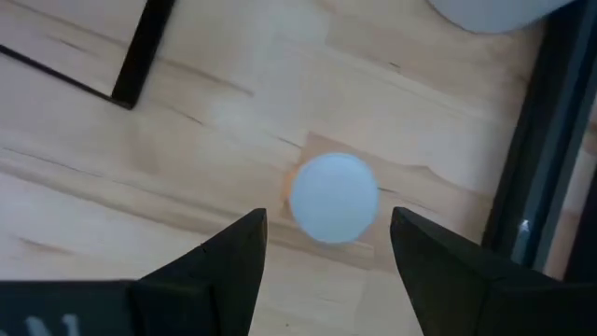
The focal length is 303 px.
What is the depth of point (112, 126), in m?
0.136
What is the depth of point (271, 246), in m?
0.145
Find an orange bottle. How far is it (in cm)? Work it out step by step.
Position in the image: (333, 198)
Edge pixels: (302, 164), (366, 229)
Apparent span = √((366 − 302)² + (229 − 164)²) = 91 px
Real span ≈ 2.7 cm
Distance from the camera = focal length × real span ÷ apparent span = 303 × 2.7 ÷ 91 = 9.0 cm
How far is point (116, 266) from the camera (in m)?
0.136
